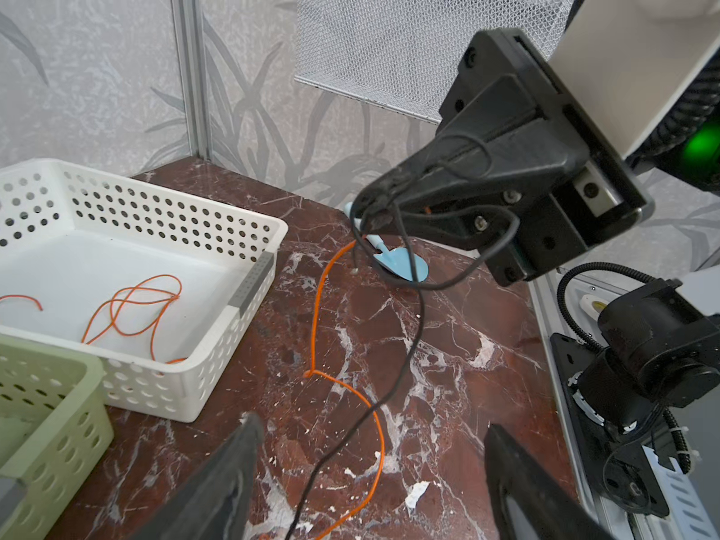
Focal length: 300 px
Who's farther from the camera here, the point at x=491, y=450 or the marble tabletop at x=455, y=326?
The marble tabletop at x=455, y=326.
The point at x=617, y=447 — depth, in centimetres?
~29.8 centimeters.
Calculate the distance from the marble tabletop at x=455, y=326 to the point at x=181, y=95. Answer in centimetres.
~67.2 centimeters.
Say the depth of the point at x=654, y=78. Answer in centimetres.
~9.8 centimeters.
